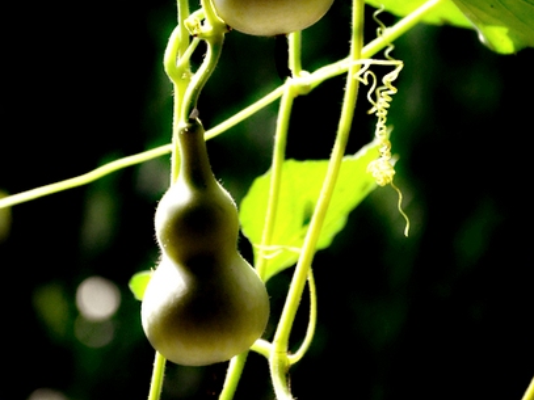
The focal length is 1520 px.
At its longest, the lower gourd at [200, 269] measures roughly 12 centimeters.
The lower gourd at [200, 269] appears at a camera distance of 75 centimeters.
